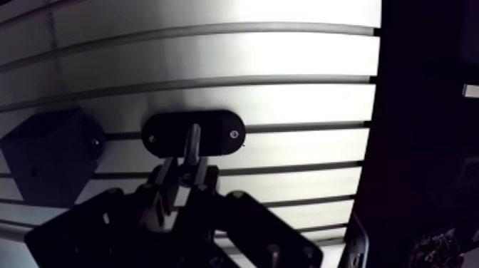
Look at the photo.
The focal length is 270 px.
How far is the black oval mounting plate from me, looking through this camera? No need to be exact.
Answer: 26cm
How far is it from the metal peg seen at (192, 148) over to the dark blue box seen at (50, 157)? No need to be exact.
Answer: 14cm
